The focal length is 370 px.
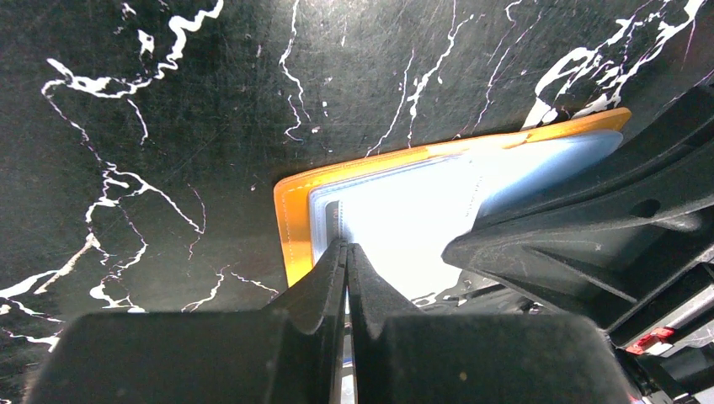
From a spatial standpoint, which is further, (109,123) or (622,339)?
(622,339)

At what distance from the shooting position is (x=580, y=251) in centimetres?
15.9

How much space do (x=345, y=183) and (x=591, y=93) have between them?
0.11 metres

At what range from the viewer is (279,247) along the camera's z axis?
0.502 ft

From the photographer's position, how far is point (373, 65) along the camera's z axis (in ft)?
0.33

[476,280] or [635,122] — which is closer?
[635,122]

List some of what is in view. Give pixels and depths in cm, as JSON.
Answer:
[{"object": "whitish card", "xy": [405, 222], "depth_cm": 15.3}]

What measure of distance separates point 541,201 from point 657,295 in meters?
0.06

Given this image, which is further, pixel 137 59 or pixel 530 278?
pixel 530 278

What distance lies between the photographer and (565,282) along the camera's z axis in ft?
0.56

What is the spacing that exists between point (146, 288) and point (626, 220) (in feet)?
0.61

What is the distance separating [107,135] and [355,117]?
0.07 meters

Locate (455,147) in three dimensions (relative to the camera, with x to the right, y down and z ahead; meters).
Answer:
(0.040, -0.022, 0.137)

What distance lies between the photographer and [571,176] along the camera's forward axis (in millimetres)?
168

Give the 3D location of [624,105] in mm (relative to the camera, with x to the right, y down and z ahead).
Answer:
(123, -45, 162)

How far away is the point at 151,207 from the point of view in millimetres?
111

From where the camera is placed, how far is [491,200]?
164 mm

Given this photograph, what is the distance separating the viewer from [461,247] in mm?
173
